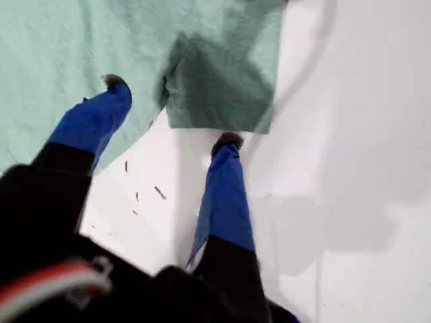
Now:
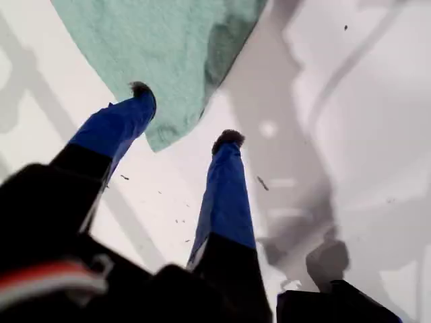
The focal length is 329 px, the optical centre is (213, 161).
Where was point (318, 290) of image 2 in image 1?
hidden
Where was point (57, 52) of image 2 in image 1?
out of view
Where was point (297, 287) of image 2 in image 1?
hidden
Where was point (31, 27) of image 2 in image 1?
out of view
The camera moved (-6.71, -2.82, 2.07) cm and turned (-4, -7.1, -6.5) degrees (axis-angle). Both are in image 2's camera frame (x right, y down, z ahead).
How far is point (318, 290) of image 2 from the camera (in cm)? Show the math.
In image 1: hidden, so can't triangulate
Depth by eye ~ 33.2 cm
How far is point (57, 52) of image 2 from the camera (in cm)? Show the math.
In image 1: out of view, so can't triangulate
Depth by eye ~ 33.1 cm
